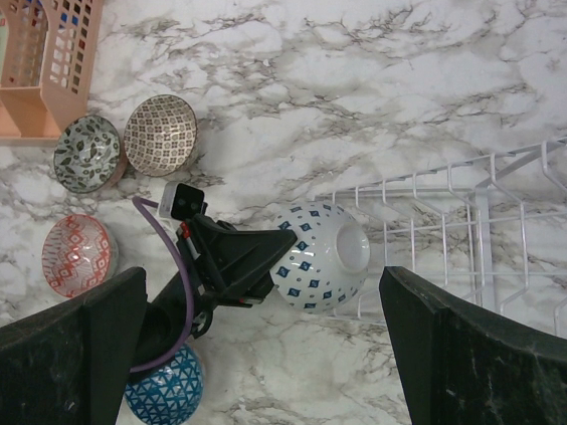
Question: Along the approach vector, what's the offset from the TCP to the dish rack at 497,227? Reply in plain English.
Answer: 21.0 cm along the approach axis.

Question: Fingertips to the blue bowl at 164,400, what's the distance? Reply in plain English.
Answer: It's 42.7 cm.

Question: Horizontal alignment with the dish rack at 497,227 requires moving which way, left or right? Reply in plain English.
Answer: Right.

